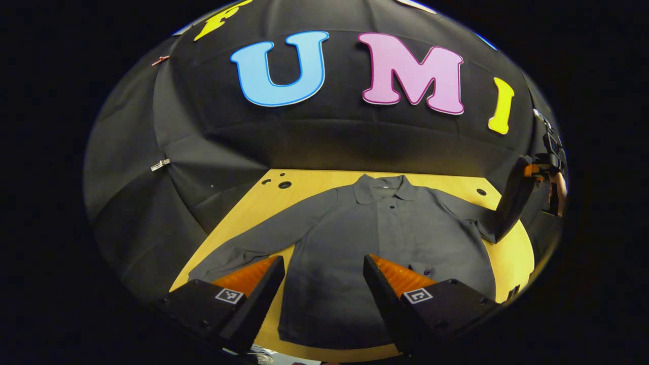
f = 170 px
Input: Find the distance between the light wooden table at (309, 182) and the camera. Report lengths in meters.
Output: It's roughly 0.629m from the lens.
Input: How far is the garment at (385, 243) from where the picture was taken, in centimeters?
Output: 33.9cm from the camera.
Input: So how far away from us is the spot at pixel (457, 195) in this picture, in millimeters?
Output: It's about 441mm away.
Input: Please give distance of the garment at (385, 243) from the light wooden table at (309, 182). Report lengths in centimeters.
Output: Around 38.9cm, point to point.
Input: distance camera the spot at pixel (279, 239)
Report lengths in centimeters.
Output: I'd estimate 37.3cm.
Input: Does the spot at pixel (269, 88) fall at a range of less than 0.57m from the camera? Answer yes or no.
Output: yes
